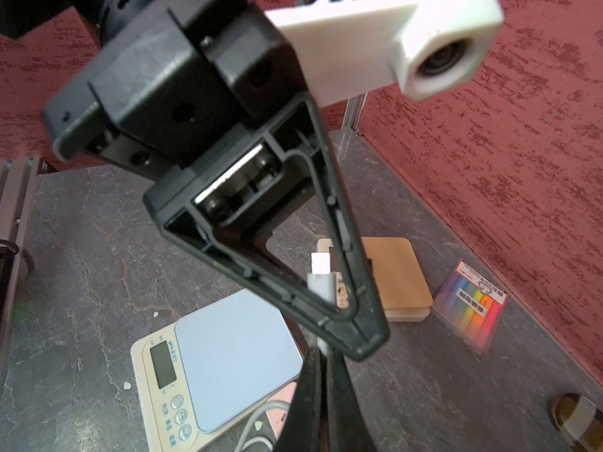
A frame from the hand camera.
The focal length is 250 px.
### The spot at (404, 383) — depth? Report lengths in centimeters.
34 centimeters

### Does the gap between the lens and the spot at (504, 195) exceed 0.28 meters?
Yes

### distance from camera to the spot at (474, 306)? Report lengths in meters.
0.41 meters

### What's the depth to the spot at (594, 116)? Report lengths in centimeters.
31 centimeters

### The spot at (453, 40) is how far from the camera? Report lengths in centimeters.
9 centimeters

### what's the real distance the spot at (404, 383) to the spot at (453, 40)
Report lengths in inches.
15 inches

